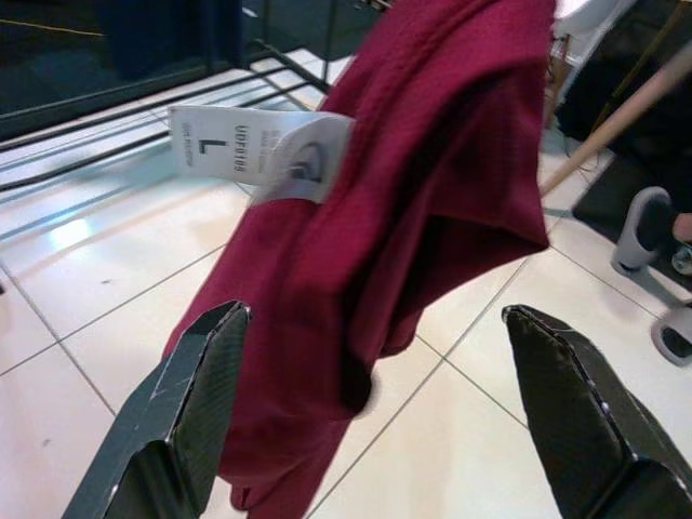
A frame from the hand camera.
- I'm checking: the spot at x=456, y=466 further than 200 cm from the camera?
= nope
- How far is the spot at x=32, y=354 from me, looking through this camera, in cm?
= 80.0
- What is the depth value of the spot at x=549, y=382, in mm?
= 88
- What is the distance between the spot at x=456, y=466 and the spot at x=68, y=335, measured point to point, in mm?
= 778
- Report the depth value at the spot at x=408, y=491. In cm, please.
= 79.5
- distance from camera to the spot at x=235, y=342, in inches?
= 3.8
